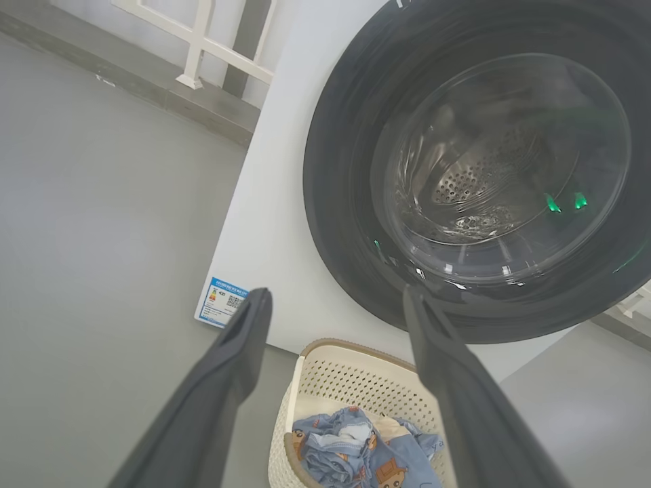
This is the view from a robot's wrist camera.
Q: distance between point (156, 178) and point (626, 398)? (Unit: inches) They're about 61.0 in apart.
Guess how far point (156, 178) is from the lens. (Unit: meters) I'd say 0.839 m.
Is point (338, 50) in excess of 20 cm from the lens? Yes.
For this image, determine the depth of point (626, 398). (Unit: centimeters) That's 102.1 cm.
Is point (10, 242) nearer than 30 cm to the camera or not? No.
